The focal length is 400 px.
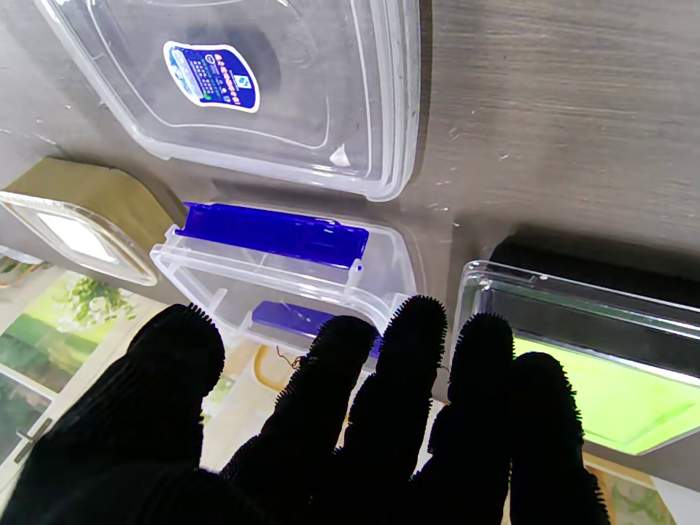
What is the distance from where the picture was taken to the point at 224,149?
258mm

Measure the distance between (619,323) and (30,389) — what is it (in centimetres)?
79.1

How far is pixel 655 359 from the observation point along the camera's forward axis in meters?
0.19

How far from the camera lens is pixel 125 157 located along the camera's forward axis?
0.34 m

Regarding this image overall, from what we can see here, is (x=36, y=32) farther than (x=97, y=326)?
No

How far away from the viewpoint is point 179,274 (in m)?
0.34

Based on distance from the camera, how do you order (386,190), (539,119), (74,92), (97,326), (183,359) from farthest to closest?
1. (97,326)
2. (74,92)
3. (386,190)
4. (539,119)
5. (183,359)

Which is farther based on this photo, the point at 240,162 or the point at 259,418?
the point at 259,418

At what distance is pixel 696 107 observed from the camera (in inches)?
5.73

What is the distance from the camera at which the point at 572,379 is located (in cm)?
22.1

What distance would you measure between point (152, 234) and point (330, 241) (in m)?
0.22

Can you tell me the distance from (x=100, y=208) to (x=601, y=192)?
0.36 m

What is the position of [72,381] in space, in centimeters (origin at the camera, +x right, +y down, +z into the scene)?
(-44.3, 19.0, 61.0)

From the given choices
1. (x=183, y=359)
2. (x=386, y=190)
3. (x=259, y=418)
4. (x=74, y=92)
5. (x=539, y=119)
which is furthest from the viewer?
(x=259, y=418)

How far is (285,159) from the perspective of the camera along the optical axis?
244mm

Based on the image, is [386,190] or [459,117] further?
[386,190]

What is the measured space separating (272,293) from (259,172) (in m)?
0.17

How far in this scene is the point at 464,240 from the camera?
0.26 metres

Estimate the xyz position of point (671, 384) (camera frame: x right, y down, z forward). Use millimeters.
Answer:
(150, 57, 188)

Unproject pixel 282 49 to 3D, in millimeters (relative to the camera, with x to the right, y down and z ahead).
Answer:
(-31, -98, 186)

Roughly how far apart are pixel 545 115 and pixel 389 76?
0.07m

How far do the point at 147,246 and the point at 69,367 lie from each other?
0.41 meters

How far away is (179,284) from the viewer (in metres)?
0.34
